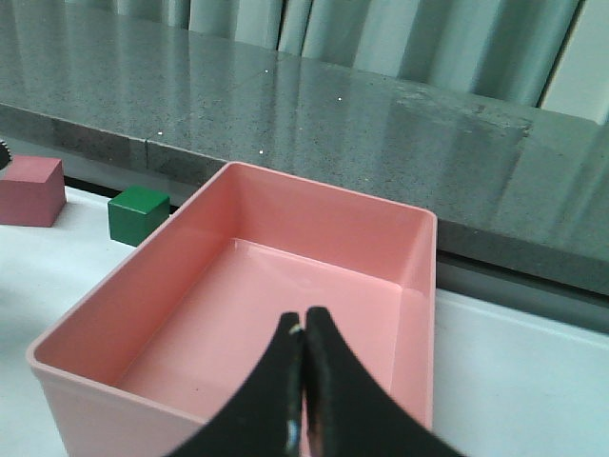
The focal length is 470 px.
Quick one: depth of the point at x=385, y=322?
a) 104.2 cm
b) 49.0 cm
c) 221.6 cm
b
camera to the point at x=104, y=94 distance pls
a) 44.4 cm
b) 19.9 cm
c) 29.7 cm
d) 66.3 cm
d
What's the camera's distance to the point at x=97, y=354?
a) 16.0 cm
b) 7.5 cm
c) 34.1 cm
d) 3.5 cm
c
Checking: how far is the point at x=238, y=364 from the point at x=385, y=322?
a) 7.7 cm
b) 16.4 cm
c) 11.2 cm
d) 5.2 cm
b
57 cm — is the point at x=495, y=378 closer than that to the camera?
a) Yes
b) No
a
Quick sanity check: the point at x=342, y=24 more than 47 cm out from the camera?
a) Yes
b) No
a
